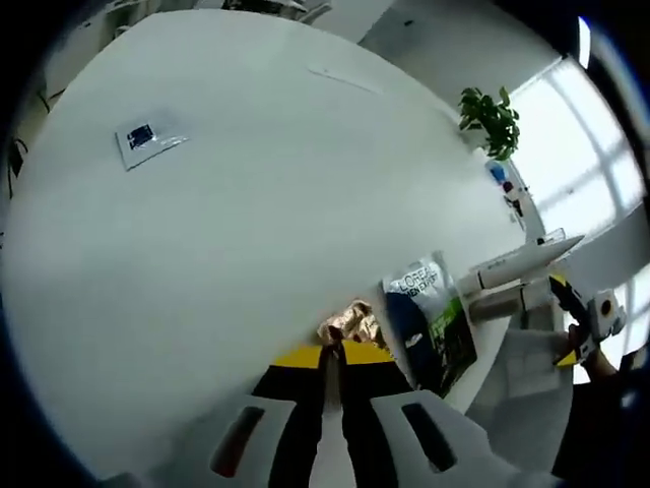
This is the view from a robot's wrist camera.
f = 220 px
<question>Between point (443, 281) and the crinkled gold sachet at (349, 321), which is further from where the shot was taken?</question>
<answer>point (443, 281)</answer>
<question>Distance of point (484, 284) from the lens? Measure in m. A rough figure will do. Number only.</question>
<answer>0.21</answer>
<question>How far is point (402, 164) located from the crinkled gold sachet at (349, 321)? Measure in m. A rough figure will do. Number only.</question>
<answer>0.24</answer>
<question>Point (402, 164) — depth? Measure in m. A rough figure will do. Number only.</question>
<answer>0.29</answer>
